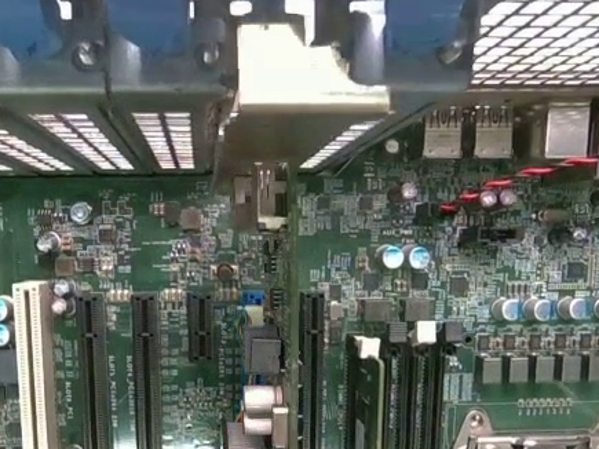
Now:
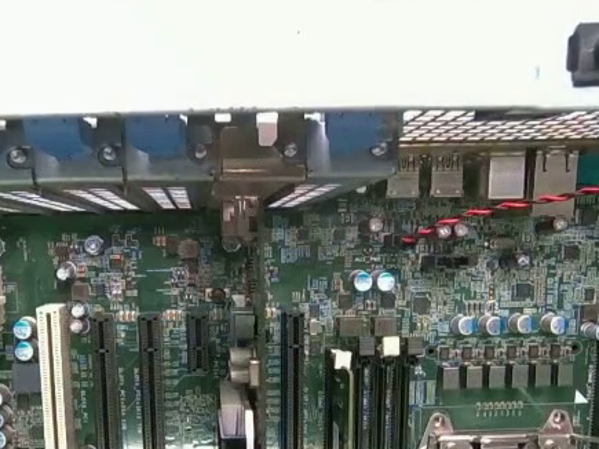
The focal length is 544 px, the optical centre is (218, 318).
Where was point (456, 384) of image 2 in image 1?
[498, 378]
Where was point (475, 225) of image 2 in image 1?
[522, 194]
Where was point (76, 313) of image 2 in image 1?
[59, 291]
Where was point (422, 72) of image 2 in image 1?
out of view
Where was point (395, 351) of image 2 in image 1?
[431, 338]
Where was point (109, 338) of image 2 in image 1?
[98, 320]
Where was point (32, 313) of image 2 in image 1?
[8, 291]
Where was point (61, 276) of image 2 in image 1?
[42, 248]
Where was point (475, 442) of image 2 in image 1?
[518, 445]
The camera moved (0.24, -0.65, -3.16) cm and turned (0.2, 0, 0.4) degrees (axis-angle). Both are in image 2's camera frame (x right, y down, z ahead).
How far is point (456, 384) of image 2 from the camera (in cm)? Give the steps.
Match in image 1: (498, 378)
Lens distortion: small
With the camera's turn undone = (498, 378) rotated by (-0.2, 0, -0.4) degrees = (499, 378)
Disparity in x = 499 − 456 = 43 px
Pixels from centre = 499 − 218 = 281 px
Depth = (focal length × move right − pixels from centre × move ahead) / disparity = (544 × 0.24 − 281 × (-3.16)) / 43 = (130.56 − (-887.96)) / 43 = 1018.52 / 43 = 23.7 cm
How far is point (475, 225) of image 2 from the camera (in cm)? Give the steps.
Match in image 1: (522, 194)
Lens distortion: small
With the camera's turn undone = (522, 194) rotated by (-0.2, 0, -0.4) degrees = (521, 194)
Disparity in x = 521 − 475 = 46 px
Pixels from centre = 521 − 218 = 303 px
Depth = (focal length × move right − pixels from centre × move ahead) / disparity = (544 × 0.24 − 303 × (-3.16)) / 46 = (130.56 − (-957.48)) / 46 = 1088.04 / 46 = 23.7 cm
